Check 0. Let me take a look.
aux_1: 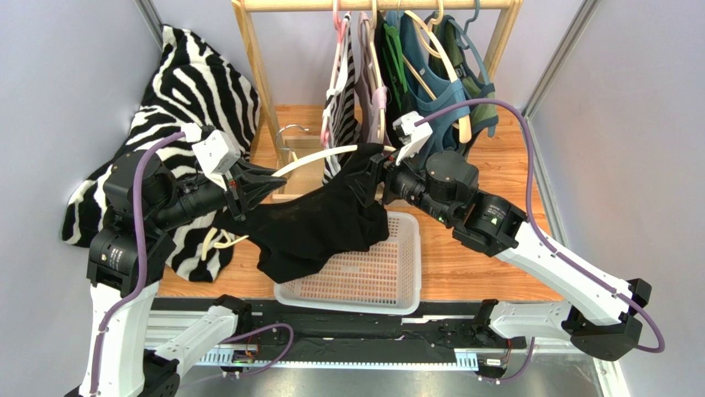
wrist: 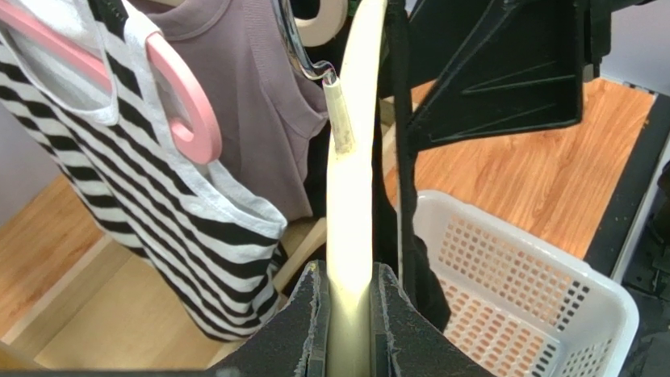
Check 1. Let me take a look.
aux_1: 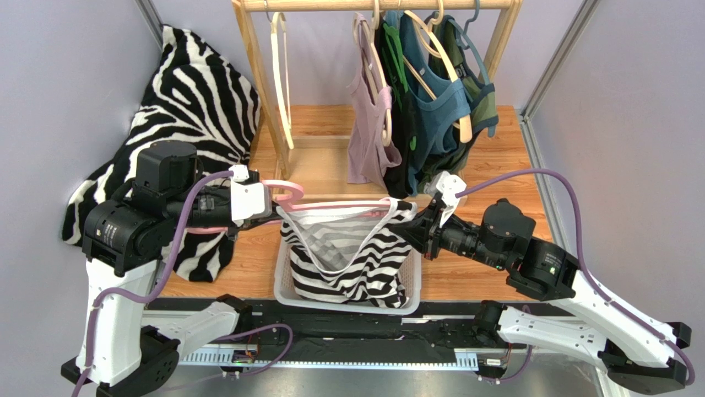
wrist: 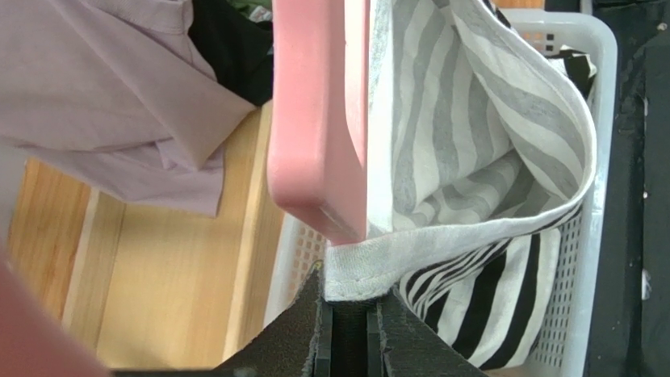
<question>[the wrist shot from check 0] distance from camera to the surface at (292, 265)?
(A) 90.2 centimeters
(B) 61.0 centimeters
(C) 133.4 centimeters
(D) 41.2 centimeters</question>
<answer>B</answer>
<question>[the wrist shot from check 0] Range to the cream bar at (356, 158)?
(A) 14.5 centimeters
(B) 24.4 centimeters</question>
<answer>A</answer>
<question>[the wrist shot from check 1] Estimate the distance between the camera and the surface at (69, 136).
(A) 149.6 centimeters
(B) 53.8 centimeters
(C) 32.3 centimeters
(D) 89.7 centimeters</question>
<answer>B</answer>
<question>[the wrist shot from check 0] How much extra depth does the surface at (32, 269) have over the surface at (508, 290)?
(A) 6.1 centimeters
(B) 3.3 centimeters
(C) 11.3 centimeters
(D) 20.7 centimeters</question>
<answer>C</answer>
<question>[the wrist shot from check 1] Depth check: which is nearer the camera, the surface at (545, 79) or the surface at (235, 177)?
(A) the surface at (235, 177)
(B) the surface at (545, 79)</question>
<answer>B</answer>
